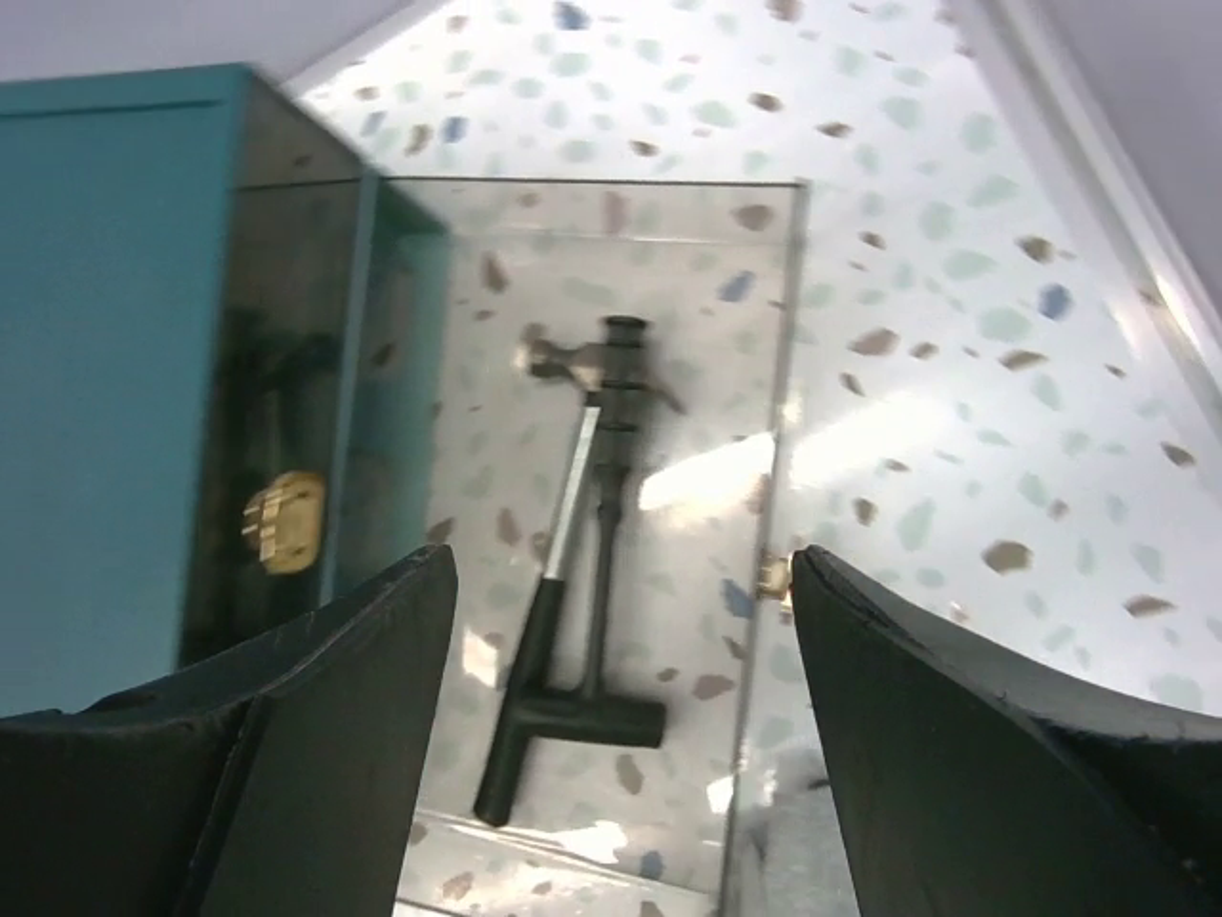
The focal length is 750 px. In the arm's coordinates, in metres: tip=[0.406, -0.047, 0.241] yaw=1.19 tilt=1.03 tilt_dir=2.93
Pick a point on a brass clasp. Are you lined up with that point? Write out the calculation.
Brass clasp: at (285, 520)
Spot straight below the gripper: (751, 563)
Gap right in the picture ≈ -0.160 m
Gap up in the picture ≈ 0.016 m
Picture right, in the arm's axes = (cos(yaw), sin(yaw)) = (cos(1.19), sin(1.19)) = (0.372, 0.928)
Picture up, in the arm's axes = (-sin(yaw), cos(yaw)) = (-0.928, 0.372)
Move = gap right × picture right + gap up × picture up = -0.160 × (0.372, 0.928) + 0.016 × (-0.928, 0.372) = (-0.074, -0.143) m
New position = tip + move = (0.406, -0.047) + (-0.074, -0.143) = (0.332, -0.190) m
Distance to move = √((-0.074)² + (-0.143)²) = 0.161 m
Lined up (within 0.02 m)? 0.161 ≥ 0.02, so no
